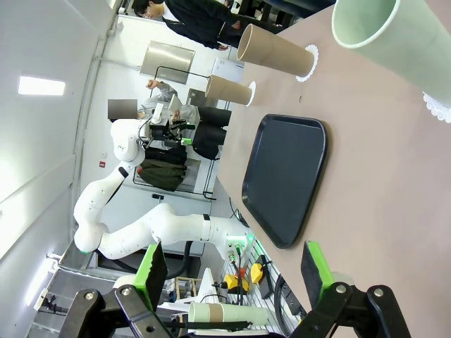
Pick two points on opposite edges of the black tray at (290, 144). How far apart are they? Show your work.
Physical size ≈ 26.4 cm
Edges: (266, 232), (299, 117)
Size in pixels = √((299 − 266)² + (232 − 117)²) = 120 px
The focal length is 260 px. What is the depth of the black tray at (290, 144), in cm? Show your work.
Distance from the camera = focal length × physical size ÷ size in pixels = 260 × 26.4 ÷ 120 = 57.2 cm
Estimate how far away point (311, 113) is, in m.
0.498
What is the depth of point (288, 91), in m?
0.612
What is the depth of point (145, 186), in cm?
433.6
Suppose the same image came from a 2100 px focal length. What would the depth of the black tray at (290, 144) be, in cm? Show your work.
Distance from the camera = focal length × physical size ÷ size in pixels = 2100 × 26.4 ÷ 120 = 462.0 cm
